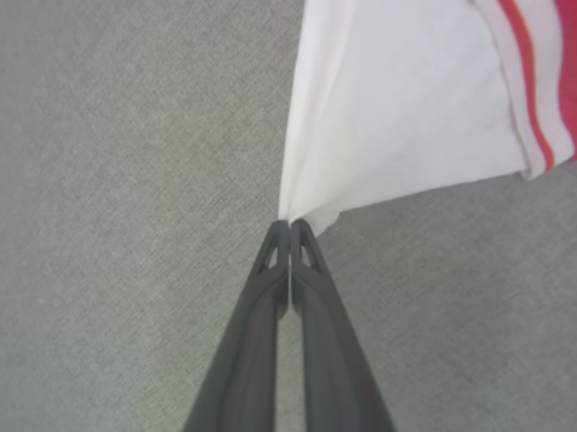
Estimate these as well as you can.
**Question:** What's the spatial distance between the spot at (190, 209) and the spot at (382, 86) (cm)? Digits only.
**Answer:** 10.1

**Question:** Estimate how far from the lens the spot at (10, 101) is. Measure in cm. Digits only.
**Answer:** 20.3

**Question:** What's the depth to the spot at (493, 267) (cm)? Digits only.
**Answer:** 11.0

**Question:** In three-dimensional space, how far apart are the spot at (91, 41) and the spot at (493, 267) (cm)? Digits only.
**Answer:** 23.9

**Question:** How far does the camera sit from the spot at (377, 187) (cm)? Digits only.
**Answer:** 11.9

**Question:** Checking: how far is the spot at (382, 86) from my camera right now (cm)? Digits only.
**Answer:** 11.3

